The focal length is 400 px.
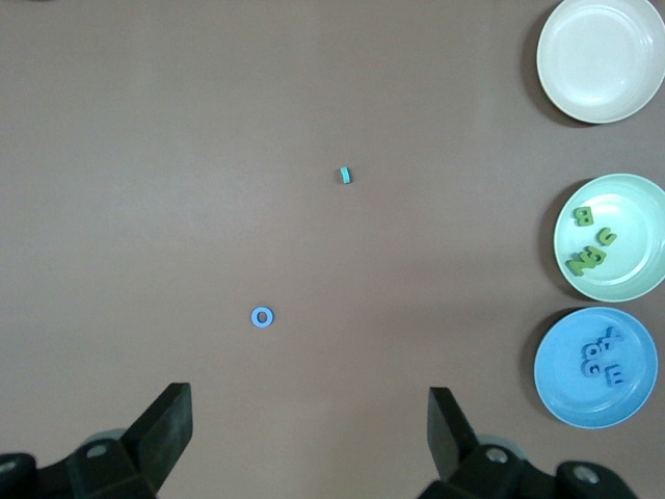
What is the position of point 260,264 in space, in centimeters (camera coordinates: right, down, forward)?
(-11.9, 1.7, 63.8)

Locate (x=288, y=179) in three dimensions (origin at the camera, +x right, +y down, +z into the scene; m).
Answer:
(-0.074, -0.116, 0.629)

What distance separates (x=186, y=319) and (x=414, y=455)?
436 millimetres

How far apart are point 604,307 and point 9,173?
0.95 metres

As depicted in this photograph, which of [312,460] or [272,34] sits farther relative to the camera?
[312,460]

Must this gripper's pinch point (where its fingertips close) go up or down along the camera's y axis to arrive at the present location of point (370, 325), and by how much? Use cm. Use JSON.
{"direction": "down", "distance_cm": 5.3}

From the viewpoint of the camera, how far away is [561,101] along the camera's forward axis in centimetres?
61.8

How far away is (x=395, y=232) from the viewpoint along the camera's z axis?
638 mm

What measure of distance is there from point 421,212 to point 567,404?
38.8 cm

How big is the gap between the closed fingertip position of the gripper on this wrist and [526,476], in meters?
0.09

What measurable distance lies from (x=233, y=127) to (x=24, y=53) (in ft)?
1.09

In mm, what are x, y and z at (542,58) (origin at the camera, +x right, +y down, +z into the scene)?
(318, -300, 613)

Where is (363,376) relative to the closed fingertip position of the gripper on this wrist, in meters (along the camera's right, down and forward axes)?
(0.055, 0.137, 0.489)

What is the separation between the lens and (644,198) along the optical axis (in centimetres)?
62.7

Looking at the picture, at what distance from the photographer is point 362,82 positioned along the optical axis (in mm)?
620

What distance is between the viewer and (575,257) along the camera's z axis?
0.64 metres

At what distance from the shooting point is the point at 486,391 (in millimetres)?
659

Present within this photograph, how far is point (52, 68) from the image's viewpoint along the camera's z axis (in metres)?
0.61

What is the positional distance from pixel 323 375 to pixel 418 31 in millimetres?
560

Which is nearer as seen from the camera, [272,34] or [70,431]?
[272,34]

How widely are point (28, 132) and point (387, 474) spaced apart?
0.79 metres

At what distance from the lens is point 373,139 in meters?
0.63

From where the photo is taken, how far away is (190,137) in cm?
62.2

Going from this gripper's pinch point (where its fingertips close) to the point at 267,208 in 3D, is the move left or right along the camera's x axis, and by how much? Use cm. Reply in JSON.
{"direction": "left", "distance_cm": 9.7}
